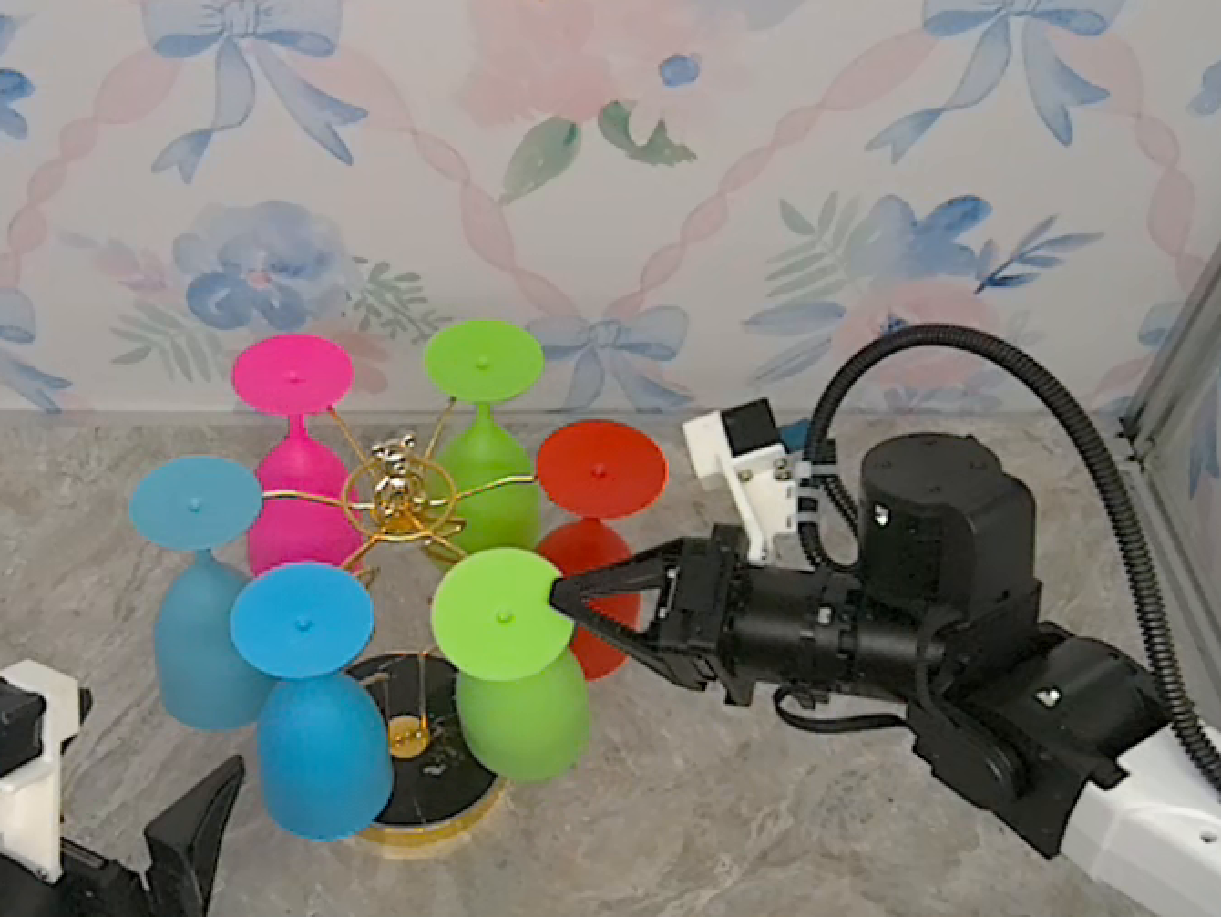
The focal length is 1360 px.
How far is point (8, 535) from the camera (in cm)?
115.3
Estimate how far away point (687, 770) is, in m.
1.013
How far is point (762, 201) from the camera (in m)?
1.098
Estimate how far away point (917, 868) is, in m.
0.965
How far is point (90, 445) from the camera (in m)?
1.215
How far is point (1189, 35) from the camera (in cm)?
98.7
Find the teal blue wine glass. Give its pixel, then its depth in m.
(197, 505), 0.772 m
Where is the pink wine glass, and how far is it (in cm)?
(307, 507), 77.6 cm
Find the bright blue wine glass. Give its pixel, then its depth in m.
(325, 742), 0.774 m
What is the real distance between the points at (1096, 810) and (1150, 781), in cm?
2.3
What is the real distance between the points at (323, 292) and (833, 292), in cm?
43.8
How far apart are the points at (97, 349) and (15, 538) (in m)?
0.189
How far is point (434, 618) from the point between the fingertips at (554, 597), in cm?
6.4
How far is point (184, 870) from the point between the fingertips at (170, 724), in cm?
10.1
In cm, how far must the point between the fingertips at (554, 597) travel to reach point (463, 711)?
12.6
